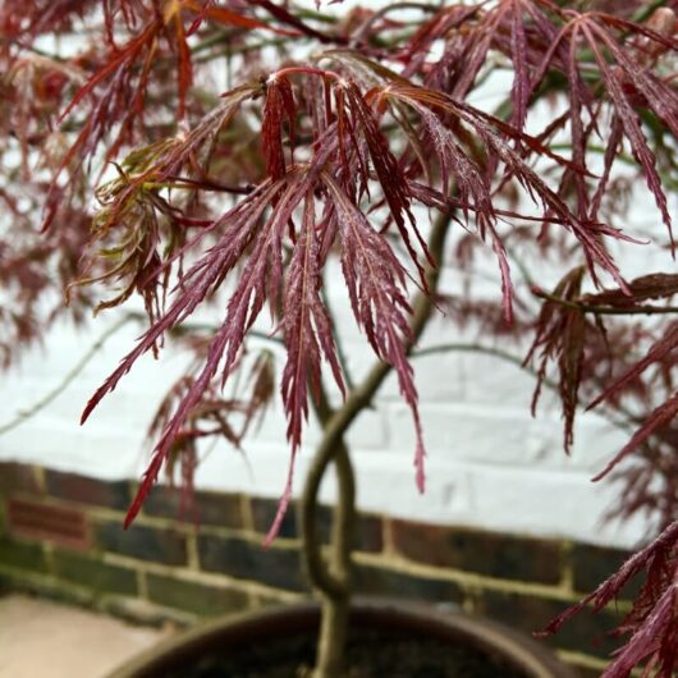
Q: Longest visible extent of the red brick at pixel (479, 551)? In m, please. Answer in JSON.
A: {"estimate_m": 0.20}
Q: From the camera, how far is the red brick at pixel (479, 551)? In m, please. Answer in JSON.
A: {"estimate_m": 1.71}
